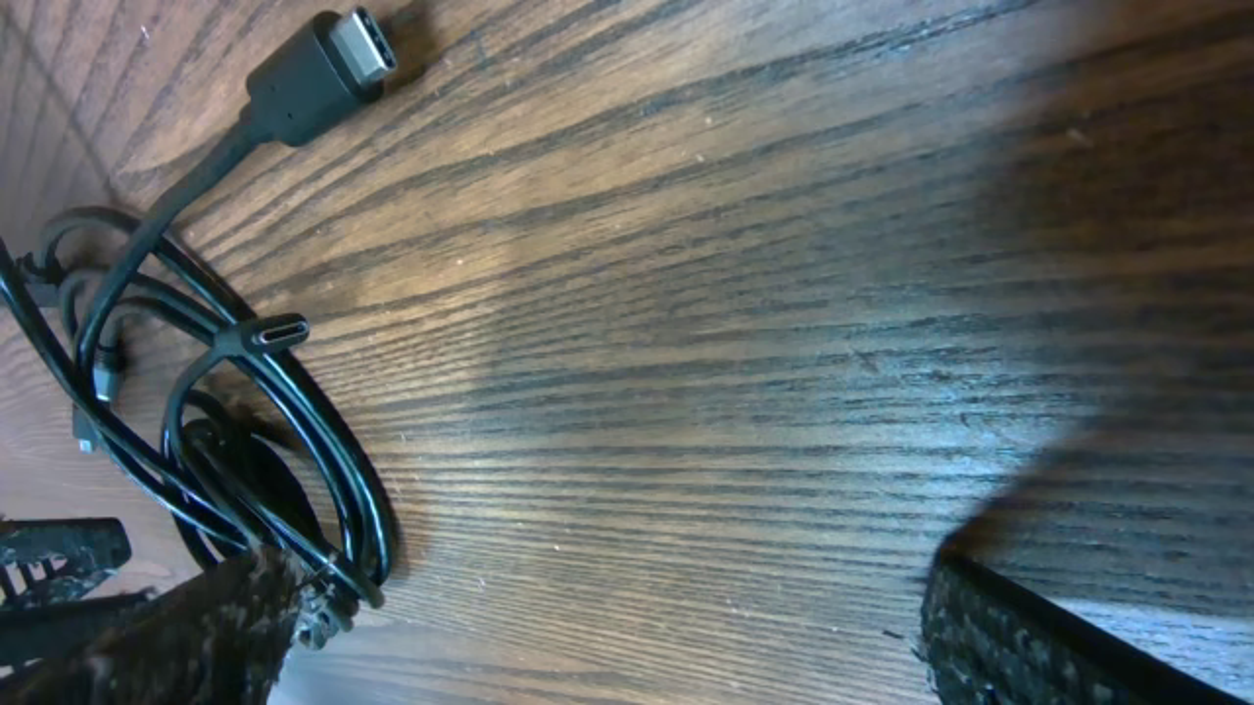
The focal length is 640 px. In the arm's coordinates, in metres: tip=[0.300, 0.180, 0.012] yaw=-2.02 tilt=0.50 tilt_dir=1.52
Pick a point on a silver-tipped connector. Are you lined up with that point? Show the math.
Silver-tipped connector: pixel (359, 40)
Where the gripper would land: (683, 475)
Offset right in the image ≈ -0.049 m
Offset up in the image ≈ 0.067 m
Image right, in the arm's axes = (cos(yaw), sin(yaw)) = (cos(-2.02), sin(-2.02)) = (-0.434, -0.901)
Image up, in the arm's axes = (-sin(yaw), cos(yaw)) = (0.901, -0.434)
Move = offset right * image right + offset up * image up = -0.049 * (-0.434, -0.901) + 0.067 * (0.901, -0.434) = (0.082, 0.015) m
New position = tip + move = (0.300, 0.180) + (0.082, 0.015) = (0.382, 0.195) m
Length of the move = sqrt(0.082^2 + 0.015^2) = 0.083 m
Lined up (within 0.02 m)? 0.083 >= 0.02, so no
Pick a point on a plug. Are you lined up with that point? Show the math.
Plug: pixel (316, 81)
Where the gripper would land: (683, 475)
Offset right in the image ≈ -0.057 m
Offset up in the image ≈ 0.063 m
Image right, in the arm's axes = (cos(yaw), sin(yaw)) = (cos(-2.02), sin(-2.02)) = (-0.434, -0.901)
Image up, in the arm's axes = (-sin(yaw), cos(yaw)) = (0.901, -0.434)
Move = offset right * image right + offset up * image up = -0.057 * (-0.434, -0.901) + 0.063 * (0.901, -0.434) = (0.082, 0.024) m
New position = tip + move = (0.300, 0.180) + (0.082, 0.024) = (0.382, 0.204) m
Length of the move = sqrt(0.082^2 + 0.024^2) = 0.085 m
Lined up (within 0.02 m)? 0.085 >= 0.02, so no
